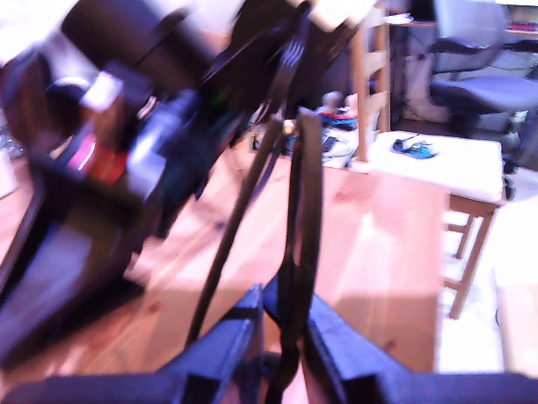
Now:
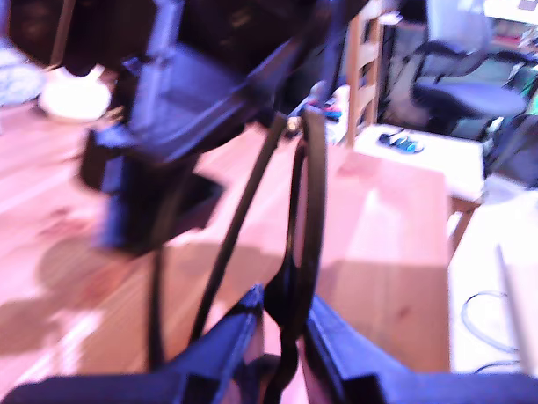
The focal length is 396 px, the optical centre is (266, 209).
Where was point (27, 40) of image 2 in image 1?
moved
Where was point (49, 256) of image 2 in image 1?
hidden
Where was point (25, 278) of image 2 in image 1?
hidden
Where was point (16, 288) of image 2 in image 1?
hidden
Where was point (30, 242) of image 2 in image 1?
hidden
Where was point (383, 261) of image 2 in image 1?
[373, 292]
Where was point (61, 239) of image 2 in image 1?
hidden
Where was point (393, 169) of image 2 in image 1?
[392, 189]
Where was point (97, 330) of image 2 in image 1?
hidden
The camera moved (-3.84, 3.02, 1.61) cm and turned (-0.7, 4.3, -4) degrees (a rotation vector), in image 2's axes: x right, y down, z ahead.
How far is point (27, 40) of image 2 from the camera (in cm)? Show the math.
Match in image 1: it moved, so can't triangulate
Estimated depth ≈ 18.0 cm
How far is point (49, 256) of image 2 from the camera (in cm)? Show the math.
Match in image 1: hidden, so can't triangulate
Estimated depth ≈ 30.0 cm
